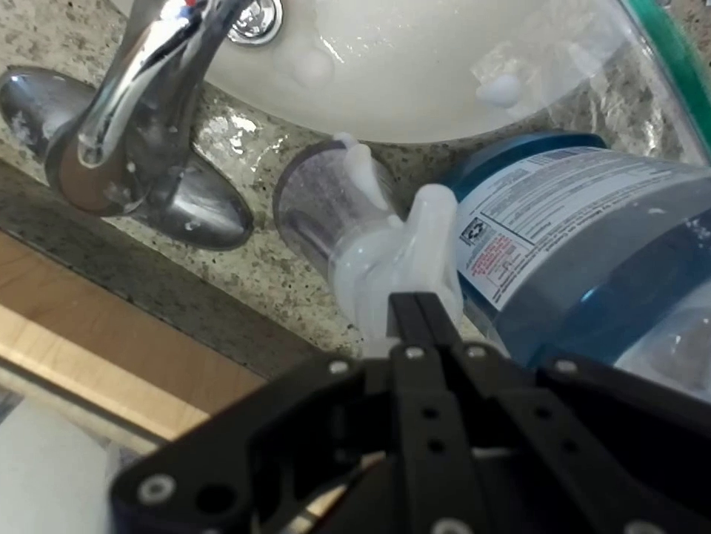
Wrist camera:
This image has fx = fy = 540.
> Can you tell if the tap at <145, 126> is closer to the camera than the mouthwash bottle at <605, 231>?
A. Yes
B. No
B
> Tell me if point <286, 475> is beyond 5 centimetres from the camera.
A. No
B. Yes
B
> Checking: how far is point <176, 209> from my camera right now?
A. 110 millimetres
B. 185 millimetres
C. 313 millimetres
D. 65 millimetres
C
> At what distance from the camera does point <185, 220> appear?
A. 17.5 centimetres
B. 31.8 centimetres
B
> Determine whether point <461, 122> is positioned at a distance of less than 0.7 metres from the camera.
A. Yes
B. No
A
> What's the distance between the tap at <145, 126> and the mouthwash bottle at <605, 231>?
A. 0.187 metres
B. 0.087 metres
A
